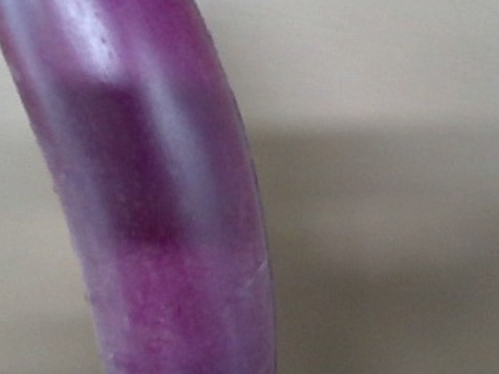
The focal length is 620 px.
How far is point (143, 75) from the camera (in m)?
0.091
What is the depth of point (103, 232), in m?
0.101
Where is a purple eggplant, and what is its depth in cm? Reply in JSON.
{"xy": [96, 19], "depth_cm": 8.8}
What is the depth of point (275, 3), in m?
0.228
